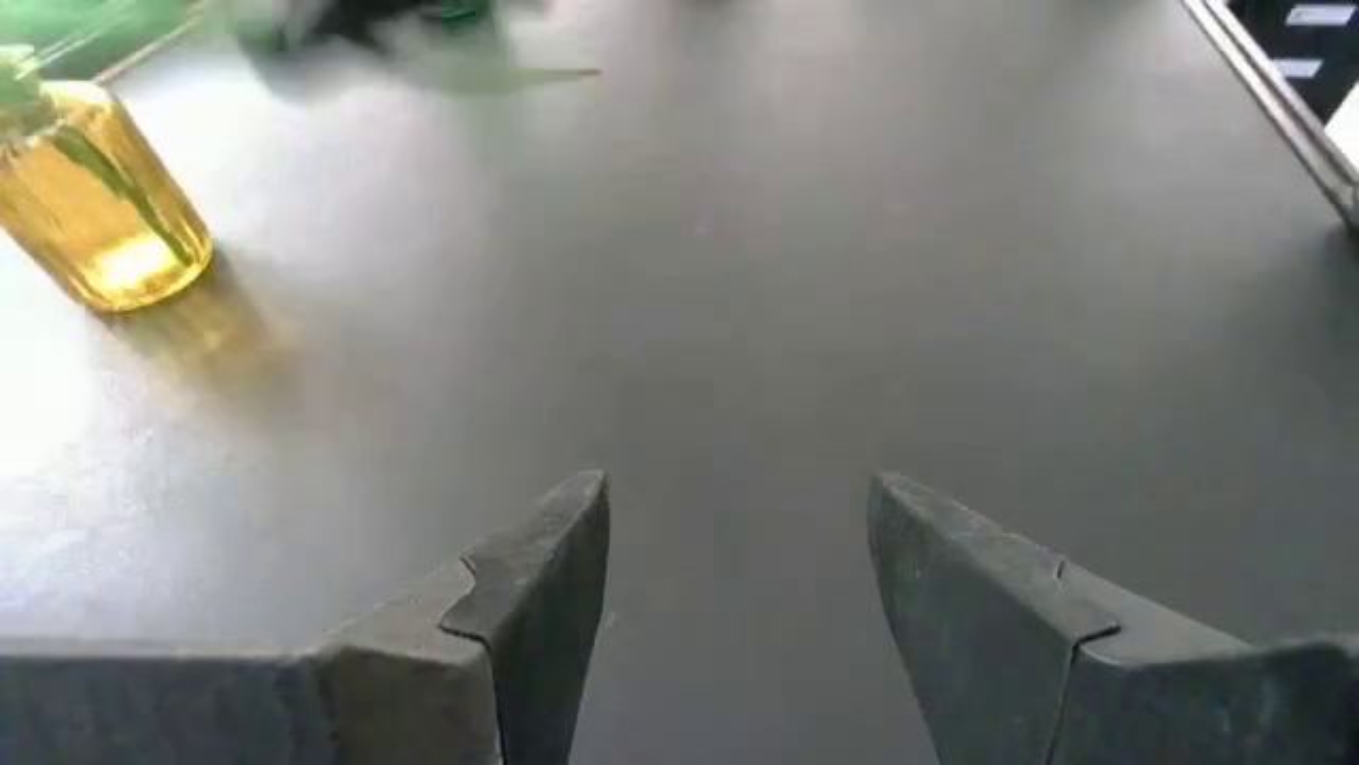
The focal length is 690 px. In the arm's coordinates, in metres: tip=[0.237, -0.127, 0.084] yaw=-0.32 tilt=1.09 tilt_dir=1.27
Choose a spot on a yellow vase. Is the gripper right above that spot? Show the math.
Yellow vase: pixel (100, 219)
Spot straight below the gripper: (735, 721)
Offset right in the image ≈ -0.255 m
Offset up in the image ≈ 0.182 m
Image right, in the arm's axes = (cos(yaw), sin(yaw)) = (cos(-0.32), sin(-0.32)) = (0.949, -0.315)
Image up, in the arm's axes = (-sin(yaw), cos(yaw)) = (0.315, 0.949)
Move = offset right × image right + offset up × image up = -0.255 × (0.949, -0.315) + 0.182 × (0.315, 0.949) = (-0.185, 0.253) m
New position = tip + move = (0.237, -0.127) + (-0.185, 0.253) = (0.052, 0.126) m
Distance to move = √((-0.185)² + 0.253²) = 0.313 m
Lined up (within 0.02 m)? 0.313 ≥ 0.02, so no
